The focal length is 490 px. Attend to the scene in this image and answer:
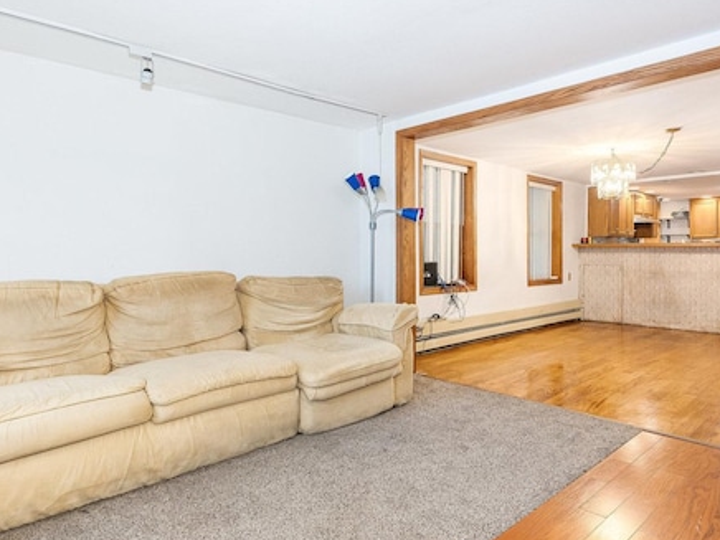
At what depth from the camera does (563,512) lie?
212 centimetres

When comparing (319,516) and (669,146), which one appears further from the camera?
(669,146)

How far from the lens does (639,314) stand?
23.2 feet

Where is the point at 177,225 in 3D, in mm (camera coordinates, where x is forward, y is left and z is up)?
(3345, 1263, 312)

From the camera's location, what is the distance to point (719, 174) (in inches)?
269

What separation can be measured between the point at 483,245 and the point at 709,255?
10.0 feet

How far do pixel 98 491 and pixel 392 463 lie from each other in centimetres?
136

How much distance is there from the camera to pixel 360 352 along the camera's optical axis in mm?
3081

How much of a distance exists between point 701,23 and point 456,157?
3045 mm

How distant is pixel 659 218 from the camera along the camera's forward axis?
31.8 ft

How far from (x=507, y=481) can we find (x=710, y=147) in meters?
4.67

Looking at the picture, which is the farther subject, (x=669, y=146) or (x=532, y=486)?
(x=669, y=146)

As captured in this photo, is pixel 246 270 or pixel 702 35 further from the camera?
pixel 246 270

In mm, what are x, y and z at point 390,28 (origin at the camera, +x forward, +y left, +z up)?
(2506, -155, 1248)

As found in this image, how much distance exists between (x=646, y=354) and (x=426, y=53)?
13.2ft

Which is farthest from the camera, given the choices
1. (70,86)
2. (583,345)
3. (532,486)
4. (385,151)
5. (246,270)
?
(583,345)

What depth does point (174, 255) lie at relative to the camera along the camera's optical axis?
10.9ft

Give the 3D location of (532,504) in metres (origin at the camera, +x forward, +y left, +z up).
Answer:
(2.19, -0.74, -1.00)

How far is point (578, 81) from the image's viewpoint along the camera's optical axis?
3152 millimetres

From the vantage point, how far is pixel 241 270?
370cm

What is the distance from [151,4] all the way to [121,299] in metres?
1.60

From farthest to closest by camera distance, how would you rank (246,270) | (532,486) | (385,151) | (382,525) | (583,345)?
(583,345)
(385,151)
(246,270)
(532,486)
(382,525)

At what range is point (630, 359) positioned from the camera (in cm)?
496
